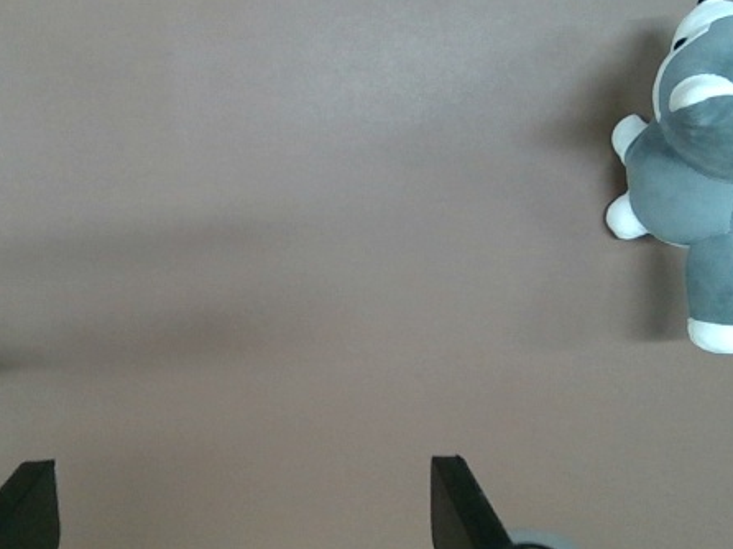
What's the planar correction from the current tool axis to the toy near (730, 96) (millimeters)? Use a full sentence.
It's 313 millimeters right and 124 millimeters up in the gripper's frame.
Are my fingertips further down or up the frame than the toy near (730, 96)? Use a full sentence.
In the frame, the fingertips appear further down.
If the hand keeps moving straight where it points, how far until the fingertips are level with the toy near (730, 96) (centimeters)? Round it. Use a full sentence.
Moving straight along its axis, the tool tip reaches the level of the toy near (730, 96) after 27 centimeters.
